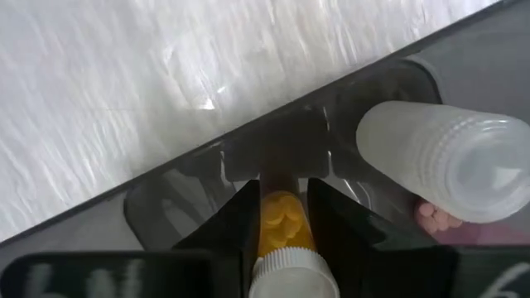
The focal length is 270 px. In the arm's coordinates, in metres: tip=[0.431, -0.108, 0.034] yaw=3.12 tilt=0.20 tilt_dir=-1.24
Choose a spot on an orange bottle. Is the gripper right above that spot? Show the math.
Orange bottle: pixel (282, 223)
Where the gripper would land: (288, 194)
Offset right in the picture ≈ -0.003 m
Offset up in the picture ≈ -0.002 m
Picture right, in the arm's axes = (cos(yaw), sin(yaw)) = (cos(3.12), sin(3.12)) = (-1.000, 0.022)
Picture up, in the arm's axes = (-sin(yaw), cos(yaw)) = (-0.022, -1.000)
Move = offset right × picture right + offset up × picture up = -0.003 × (-1.000, 0.022) + (-0.002) × (-0.022, -1.000) = (0.003, 0.002) m
New position = tip + move = (0.431, -0.108) + (0.003, 0.002) = (0.434, -0.106) m
Distance to move = √(0.003² + 0.002²) = 0.004 m
Lined up (within 0.02 m)? 0.004 < 0.02, so yes
